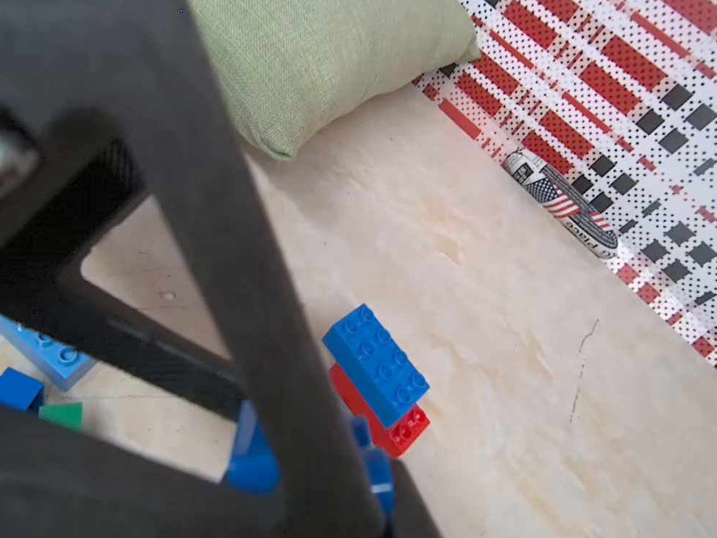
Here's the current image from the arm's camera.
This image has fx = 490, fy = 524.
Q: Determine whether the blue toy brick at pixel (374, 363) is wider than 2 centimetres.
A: yes
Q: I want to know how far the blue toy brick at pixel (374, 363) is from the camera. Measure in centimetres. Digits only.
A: 30.2
